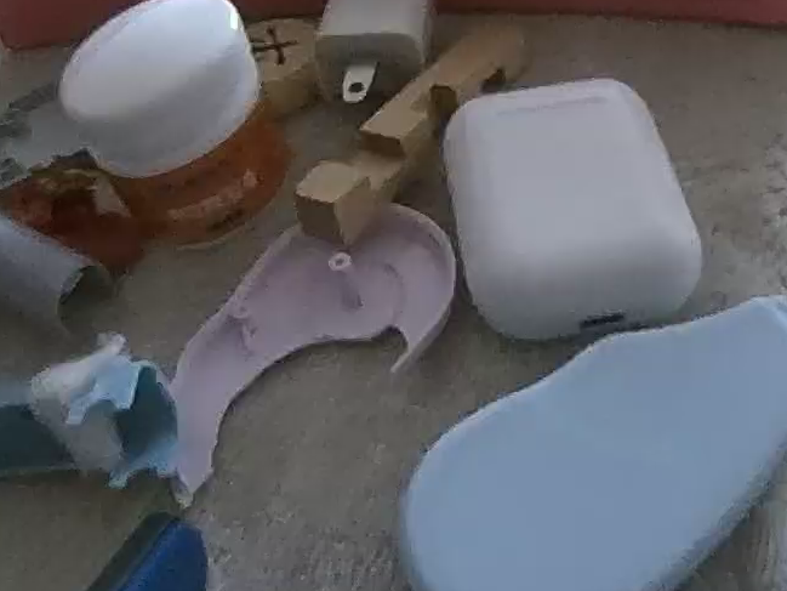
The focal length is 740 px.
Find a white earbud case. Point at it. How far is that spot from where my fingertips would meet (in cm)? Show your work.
Where the fingertips would meet: pixel (510, 513), depth ≈ 12.9 cm
White earbud case: pixel (565, 206), depth ≈ 12.8 cm
Forward = object depth - fingertip depth = 12.8 - 12.9 = -0.1 cm
Right of the fingertips ≈ 1.0 cm
Down from the fingertips ≈ -5.4 cm
Straight-line distance = sqrt(forward^2 + right^2 + down^2) = sqrt((-0.1)^2 + 1.0^2 + (-5.4)^2) = 5.5 cm
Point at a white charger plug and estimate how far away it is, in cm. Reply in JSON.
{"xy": [371, 33], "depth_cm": 15.8}
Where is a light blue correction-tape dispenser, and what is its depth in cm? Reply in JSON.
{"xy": [608, 487], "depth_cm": 10.4}
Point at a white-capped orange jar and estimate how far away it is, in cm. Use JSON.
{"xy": [171, 121], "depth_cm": 12.7}
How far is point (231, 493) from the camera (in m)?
0.120
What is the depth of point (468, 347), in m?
0.135
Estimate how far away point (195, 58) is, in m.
0.126
